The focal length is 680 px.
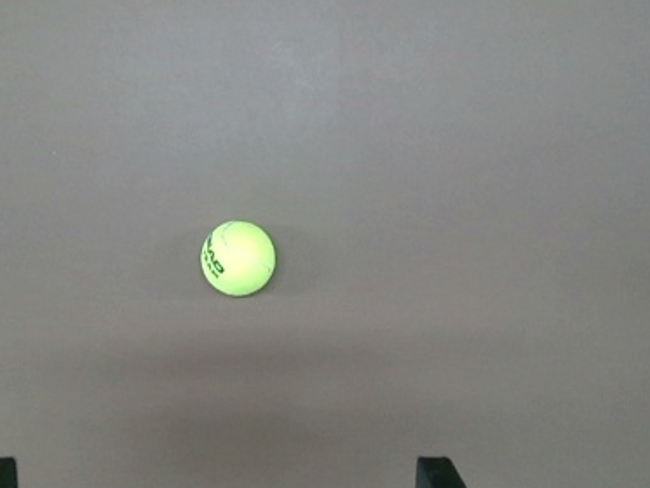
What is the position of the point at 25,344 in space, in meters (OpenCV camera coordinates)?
(-0.290, 0.097, 0.632)

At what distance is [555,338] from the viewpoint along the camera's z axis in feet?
2.175

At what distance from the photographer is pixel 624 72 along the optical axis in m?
0.645

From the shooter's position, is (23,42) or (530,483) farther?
(530,483)

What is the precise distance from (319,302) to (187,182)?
169 mm

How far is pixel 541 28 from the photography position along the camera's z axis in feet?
2.087

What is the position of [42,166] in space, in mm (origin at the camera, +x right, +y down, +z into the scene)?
(-269, -74, 618)

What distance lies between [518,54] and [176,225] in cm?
35.6

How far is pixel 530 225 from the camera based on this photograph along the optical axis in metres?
0.652

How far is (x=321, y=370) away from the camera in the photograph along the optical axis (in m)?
0.652

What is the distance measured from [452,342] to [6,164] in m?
0.457

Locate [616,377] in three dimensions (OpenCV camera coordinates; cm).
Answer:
(27.3, 12.5, 67.0)

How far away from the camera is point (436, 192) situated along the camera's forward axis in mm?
644

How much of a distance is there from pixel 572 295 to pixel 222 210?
1.113ft

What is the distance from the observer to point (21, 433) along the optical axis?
639mm

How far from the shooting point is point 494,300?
0.656 metres

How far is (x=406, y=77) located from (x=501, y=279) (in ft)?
0.686

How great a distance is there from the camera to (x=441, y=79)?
2.081 ft

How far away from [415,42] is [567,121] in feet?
0.521

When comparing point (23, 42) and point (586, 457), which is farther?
point (586, 457)
